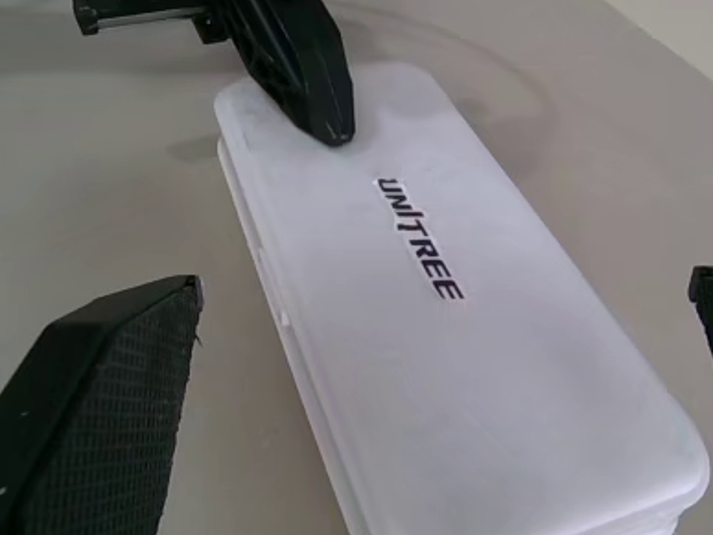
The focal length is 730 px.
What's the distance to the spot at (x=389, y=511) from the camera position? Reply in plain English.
The camera sees the spot at (x=389, y=511) at a depth of 164 mm.
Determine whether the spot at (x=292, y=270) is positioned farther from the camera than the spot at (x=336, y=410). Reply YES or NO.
YES.
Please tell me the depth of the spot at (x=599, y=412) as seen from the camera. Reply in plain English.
Measured from the camera, the spot at (x=599, y=412) is 182 mm away.
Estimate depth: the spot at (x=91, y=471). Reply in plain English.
The spot at (x=91, y=471) appears at a camera distance of 69 mm.
